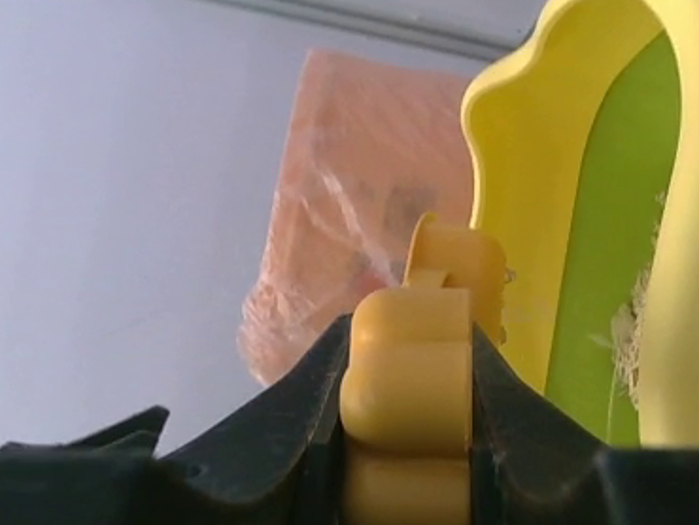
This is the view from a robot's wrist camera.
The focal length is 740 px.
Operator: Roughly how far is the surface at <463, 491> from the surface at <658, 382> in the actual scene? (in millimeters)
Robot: Around 86 mm.
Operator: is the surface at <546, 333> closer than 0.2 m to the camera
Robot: nope
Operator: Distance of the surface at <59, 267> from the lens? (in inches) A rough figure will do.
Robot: 36 in, roughly.
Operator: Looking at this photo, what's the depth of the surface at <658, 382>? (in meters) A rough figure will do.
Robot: It's roughly 0.16 m from the lens.
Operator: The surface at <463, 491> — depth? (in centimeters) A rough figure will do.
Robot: Approximately 9 cm.
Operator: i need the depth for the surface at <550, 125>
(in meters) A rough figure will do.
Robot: Maybe 0.38 m.
